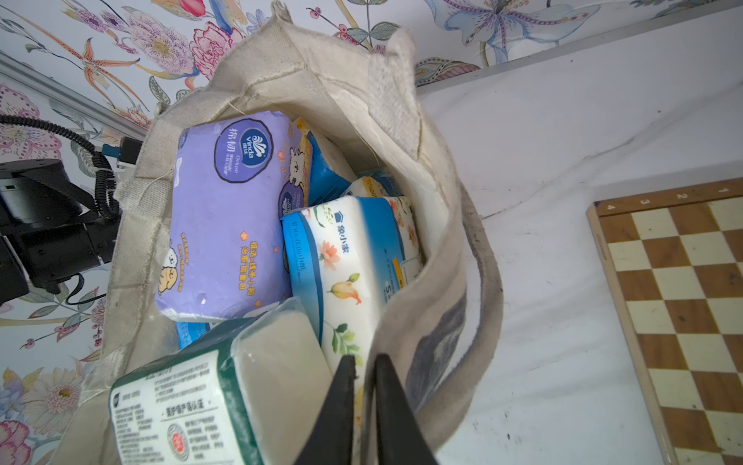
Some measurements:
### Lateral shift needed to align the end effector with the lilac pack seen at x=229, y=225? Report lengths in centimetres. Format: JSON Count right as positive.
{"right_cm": -8.7}

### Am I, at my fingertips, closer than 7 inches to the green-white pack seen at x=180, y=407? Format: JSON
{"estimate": true}

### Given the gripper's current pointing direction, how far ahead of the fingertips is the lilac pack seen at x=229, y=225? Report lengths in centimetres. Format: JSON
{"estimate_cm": 8.6}

